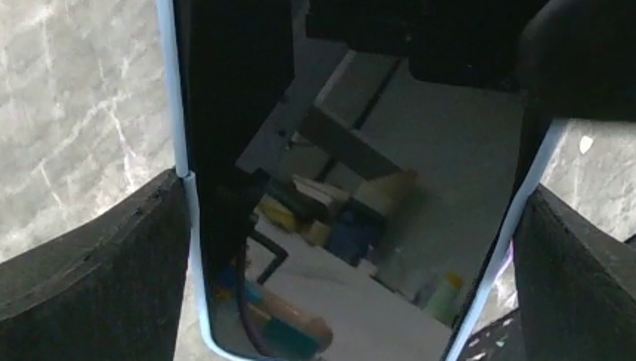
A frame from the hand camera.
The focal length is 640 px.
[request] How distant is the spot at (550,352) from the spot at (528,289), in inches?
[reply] Close to 0.8 in.
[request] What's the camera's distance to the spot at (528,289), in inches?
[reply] The depth is 5.1 in.
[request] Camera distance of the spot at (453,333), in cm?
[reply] It's about 16.6 cm away.
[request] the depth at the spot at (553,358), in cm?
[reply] I'd say 11.2 cm.
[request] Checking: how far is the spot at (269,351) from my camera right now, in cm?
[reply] Somewhere near 17.6 cm.
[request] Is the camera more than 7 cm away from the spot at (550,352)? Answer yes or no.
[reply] Yes
